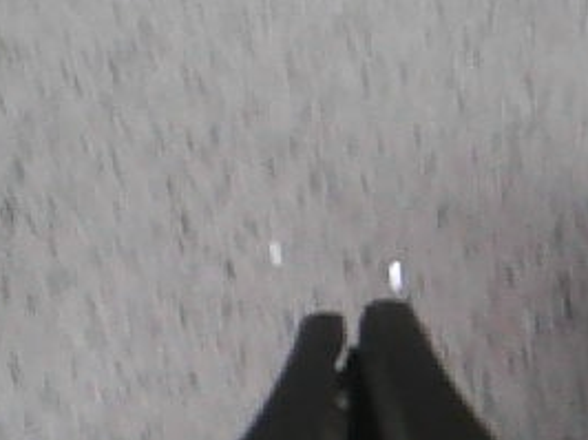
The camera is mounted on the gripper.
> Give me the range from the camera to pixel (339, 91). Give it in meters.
0.267m, roughly.
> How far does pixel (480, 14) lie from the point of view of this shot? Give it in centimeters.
26.8cm or so.
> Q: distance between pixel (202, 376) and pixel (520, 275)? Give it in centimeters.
I get 7.7cm.
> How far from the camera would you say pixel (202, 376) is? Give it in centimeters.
Approximately 25.5cm.
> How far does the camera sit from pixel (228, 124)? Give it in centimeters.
26.7cm, roughly.
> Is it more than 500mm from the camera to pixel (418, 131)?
no
